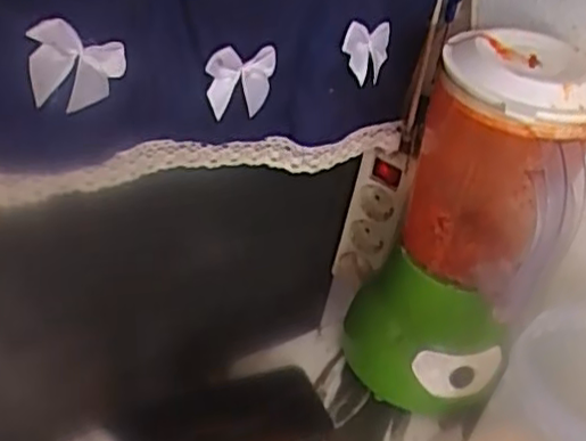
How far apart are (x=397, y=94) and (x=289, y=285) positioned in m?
0.290

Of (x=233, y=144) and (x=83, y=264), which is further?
(x=83, y=264)

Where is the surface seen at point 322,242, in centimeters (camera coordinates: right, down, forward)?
(3.0, 2.2, 76.5)

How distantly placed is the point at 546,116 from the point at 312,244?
1.121 feet

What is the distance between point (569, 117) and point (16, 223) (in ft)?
1.380

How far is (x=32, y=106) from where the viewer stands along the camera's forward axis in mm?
401

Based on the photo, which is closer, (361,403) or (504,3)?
(504,3)

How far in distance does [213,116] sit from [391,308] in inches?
9.65

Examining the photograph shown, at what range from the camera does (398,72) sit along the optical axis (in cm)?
56.6

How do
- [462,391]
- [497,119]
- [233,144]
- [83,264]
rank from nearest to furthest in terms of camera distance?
1. [497,119]
2. [233,144]
3. [462,391]
4. [83,264]

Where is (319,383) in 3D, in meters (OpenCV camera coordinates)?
(0.023, 0.144, 0.659)

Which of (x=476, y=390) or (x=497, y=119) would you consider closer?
(x=497, y=119)

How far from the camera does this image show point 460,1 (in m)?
0.573

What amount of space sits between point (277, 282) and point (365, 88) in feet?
0.995

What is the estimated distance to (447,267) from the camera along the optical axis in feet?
1.861

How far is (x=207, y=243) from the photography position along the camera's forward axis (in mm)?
730

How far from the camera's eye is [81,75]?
379 mm

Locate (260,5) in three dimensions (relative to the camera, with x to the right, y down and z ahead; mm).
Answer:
(-20, -132, 460)

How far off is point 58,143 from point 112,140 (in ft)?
0.104

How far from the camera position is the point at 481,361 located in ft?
2.020

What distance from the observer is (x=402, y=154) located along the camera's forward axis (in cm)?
66.3

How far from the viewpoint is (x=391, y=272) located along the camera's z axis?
0.627m

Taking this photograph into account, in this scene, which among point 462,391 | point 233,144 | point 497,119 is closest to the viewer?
point 497,119
